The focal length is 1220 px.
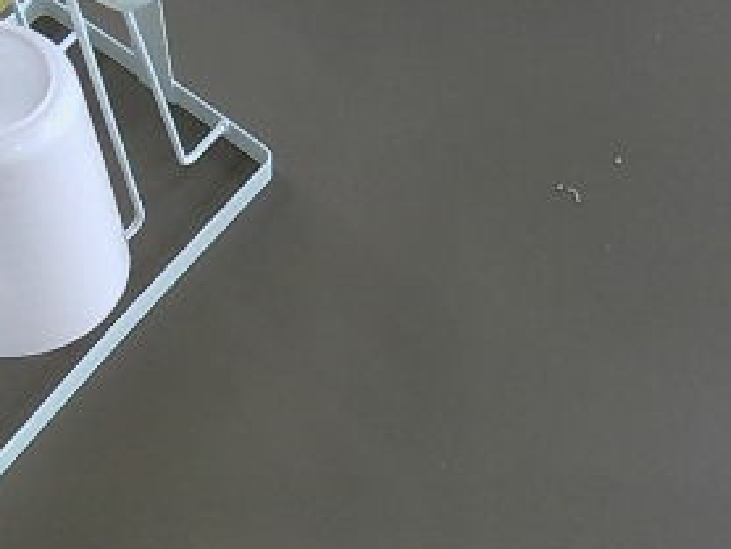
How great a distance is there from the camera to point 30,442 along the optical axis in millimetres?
461

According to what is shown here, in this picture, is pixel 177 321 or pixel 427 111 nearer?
pixel 177 321

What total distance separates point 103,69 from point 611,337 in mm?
243

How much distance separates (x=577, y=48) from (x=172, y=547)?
28.3 cm

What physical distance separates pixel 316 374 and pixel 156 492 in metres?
0.079

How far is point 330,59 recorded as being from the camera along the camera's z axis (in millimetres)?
548

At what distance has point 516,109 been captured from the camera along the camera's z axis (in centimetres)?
54.4

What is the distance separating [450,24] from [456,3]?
1.2 centimetres

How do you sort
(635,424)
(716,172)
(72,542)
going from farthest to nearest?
(716,172) → (635,424) → (72,542)

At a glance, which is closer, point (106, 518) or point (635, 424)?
point (106, 518)

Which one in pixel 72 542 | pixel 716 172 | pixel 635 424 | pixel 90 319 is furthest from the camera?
pixel 716 172

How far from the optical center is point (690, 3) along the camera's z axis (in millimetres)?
575

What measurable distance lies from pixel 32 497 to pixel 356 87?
0.223m

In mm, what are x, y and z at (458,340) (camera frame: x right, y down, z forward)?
(37, 27, 494)

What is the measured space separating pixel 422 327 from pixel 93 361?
0.131 meters

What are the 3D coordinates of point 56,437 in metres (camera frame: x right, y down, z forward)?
(-0.119, 0.062, 0.463)

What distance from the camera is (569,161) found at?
1.753ft

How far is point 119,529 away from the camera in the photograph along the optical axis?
0.449 m

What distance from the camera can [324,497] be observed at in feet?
1.513

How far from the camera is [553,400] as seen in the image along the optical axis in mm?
486

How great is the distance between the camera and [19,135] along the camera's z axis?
33.6cm

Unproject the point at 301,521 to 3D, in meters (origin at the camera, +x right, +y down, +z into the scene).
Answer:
(-0.024, 0.094, 0.456)
